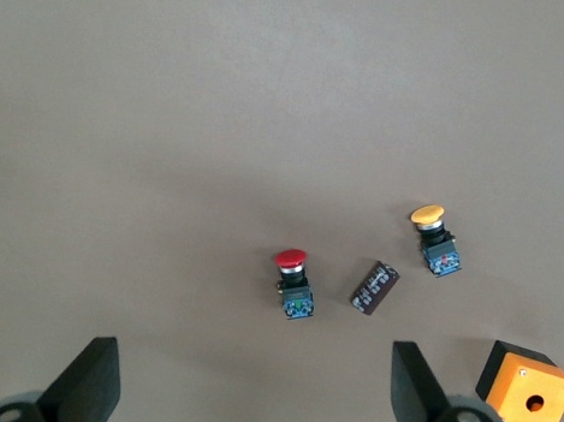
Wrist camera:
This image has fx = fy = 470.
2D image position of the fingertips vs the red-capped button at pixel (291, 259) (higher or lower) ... lower
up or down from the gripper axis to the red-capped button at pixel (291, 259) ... down
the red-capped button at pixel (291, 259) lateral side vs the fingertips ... right
